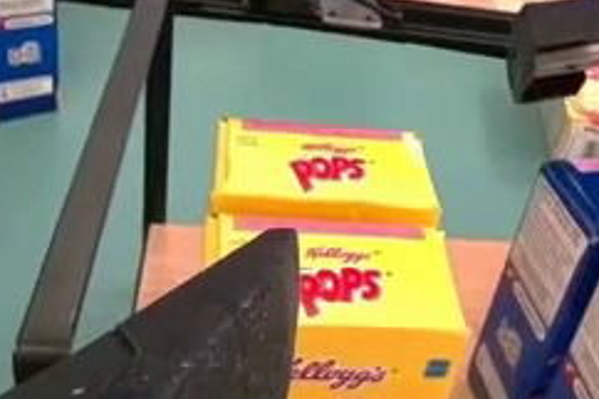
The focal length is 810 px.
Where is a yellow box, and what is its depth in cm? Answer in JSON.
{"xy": [303, 172], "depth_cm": 25.3}
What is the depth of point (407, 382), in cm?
22.2
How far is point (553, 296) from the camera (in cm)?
28.5
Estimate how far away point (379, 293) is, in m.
0.216
